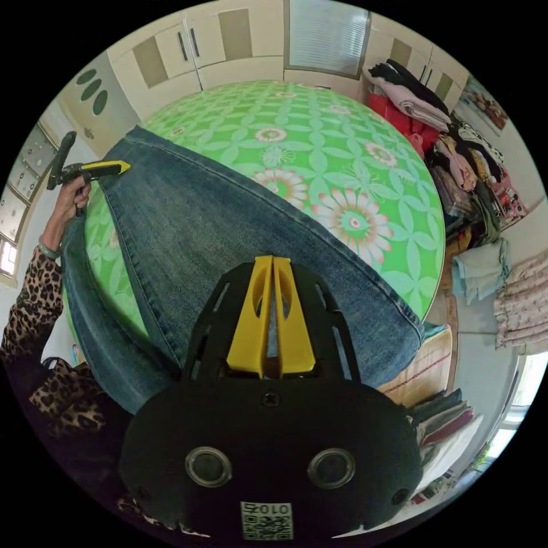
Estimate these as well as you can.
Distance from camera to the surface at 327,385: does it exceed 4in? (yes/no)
no
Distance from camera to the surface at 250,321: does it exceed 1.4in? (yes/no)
yes
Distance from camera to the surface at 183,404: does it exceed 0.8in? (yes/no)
yes
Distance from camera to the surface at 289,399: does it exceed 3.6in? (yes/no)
no
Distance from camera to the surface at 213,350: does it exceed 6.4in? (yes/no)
no
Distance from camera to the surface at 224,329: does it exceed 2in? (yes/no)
yes
